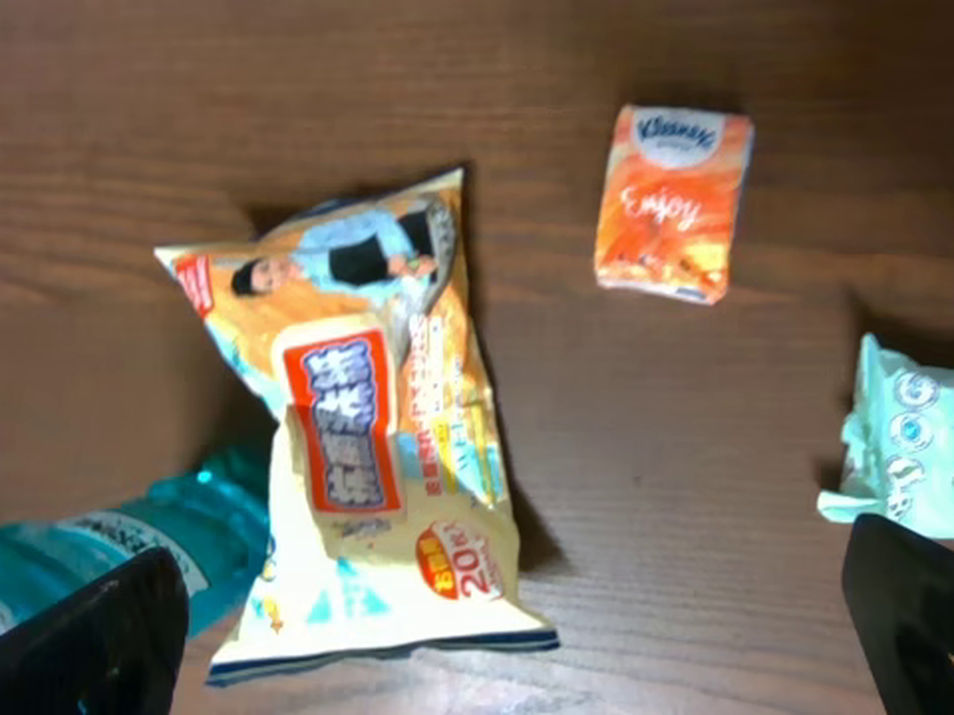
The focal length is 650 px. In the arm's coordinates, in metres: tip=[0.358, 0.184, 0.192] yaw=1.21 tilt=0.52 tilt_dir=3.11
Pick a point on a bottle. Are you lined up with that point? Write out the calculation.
Bottle: at (66, 567)
Where the gripper would land: (579, 460)
Offset right in the image ≈ -0.150 m
Offset up in the image ≈ -0.025 m
Image right, in the arm's axes = (cos(yaw), sin(yaw)) = (cos(1.21), sin(1.21)) = (0.353, 0.936)
Image up, in the arm's axes = (-sin(yaw), cos(yaw)) = (-0.936, 0.353)
Move = offset right × image right + offset up × image up = -0.150 × (0.353, 0.936) + (-0.025) × (-0.936, 0.353) = (-0.030, -0.149) m
Goal = tip + move = (0.358, 0.184) + (-0.030, -0.149) = (0.328, 0.035) m
Length of the move = √((-0.030)² + (-0.149)²) = 0.152 m
Lined up (within 0.02 m)? 0.152 ≥ 0.02, so no
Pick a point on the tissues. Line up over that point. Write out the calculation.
Tissues: at (672, 175)
Where the gripper would land: (579, 460)
Offset right in the image ≈ 0.039 m
Offset up in the image ≈ 0.117 m
Image right, in the arm's axes = (cos(yaw), sin(yaw)) = (cos(1.21), sin(1.21)) = (0.353, 0.936)
Image up, in the arm's axes = (-sin(yaw), cos(yaw)) = (-0.936, 0.353)
Move = offset right × image right + offset up × image up = 0.039 × (0.353, 0.936) + 0.117 × (-0.936, 0.353) = (-0.096, 0.078) m
Goal = tip + move = (0.358, 0.184) + (-0.096, 0.078) = (0.262, 0.262) m
Length of the move = √((-0.096)² + 0.078²) = 0.124 m
Lined up already (within 0.02 m)? 0.124 ≥ 0.02, so no
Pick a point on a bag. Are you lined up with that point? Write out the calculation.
Bag: at (364, 420)
Where the gripper would land: (579, 460)
Offset right in the image ≈ -0.084 m
Offset up in the image ≈ 0.019 m
Image right, in the arm's axes = (cos(yaw), sin(yaw)) = (cos(1.21), sin(1.21)) = (0.353, 0.936)
Image up, in the arm's axes = (-sin(yaw), cos(yaw)) = (-0.936, 0.353)
Move = offset right × image right + offset up × image up = -0.084 × (0.353, 0.936) + 0.019 × (-0.936, 0.353) = (-0.047, -0.072) m
Goal = tip + move = (0.358, 0.184) + (-0.047, -0.072) = (0.311, 0.112) m
Length of the move = √((-0.047)² + (-0.072)²) = 0.086 m
Lined up (within 0.02 m)? 0.086 ≥ 0.02, so no
